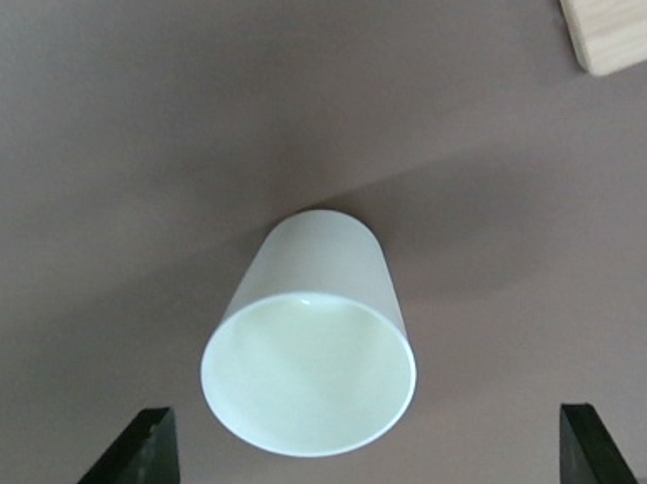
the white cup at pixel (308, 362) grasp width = 7.4 cm
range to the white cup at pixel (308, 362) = 27.9 cm
